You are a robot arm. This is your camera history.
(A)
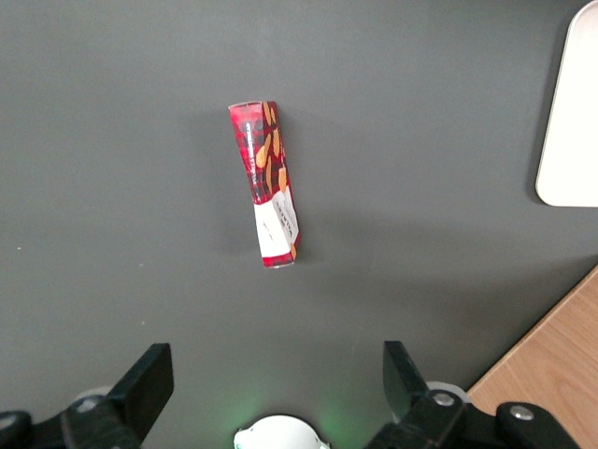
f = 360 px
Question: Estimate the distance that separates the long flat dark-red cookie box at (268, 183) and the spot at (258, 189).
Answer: 0.027m

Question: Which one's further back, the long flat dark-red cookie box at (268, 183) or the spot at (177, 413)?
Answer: the spot at (177, 413)

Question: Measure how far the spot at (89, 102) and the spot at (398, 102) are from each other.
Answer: 0.452m

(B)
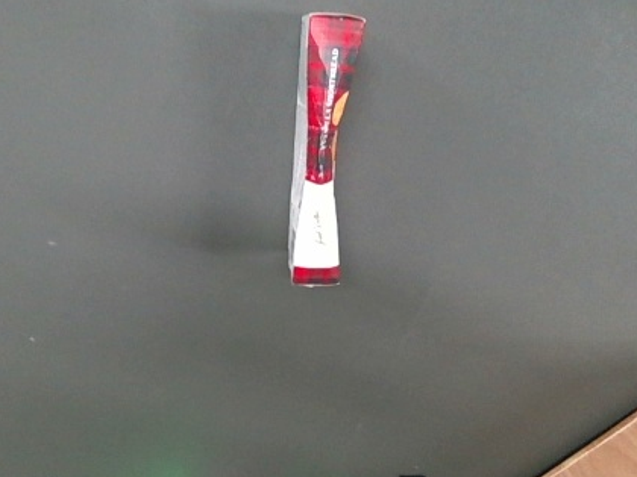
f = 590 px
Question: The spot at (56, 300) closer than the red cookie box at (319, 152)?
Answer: no

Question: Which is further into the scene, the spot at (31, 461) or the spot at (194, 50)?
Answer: the spot at (31, 461)

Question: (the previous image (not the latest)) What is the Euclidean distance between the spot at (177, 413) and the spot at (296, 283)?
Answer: 0.373m

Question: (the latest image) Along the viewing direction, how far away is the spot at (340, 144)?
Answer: 0.570m

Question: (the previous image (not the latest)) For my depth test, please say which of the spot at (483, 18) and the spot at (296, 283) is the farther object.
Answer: the spot at (296, 283)

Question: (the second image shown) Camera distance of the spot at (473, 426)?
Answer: 0.689m

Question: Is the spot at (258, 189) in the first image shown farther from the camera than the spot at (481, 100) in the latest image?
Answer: no

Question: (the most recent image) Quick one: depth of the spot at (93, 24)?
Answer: 0.513m

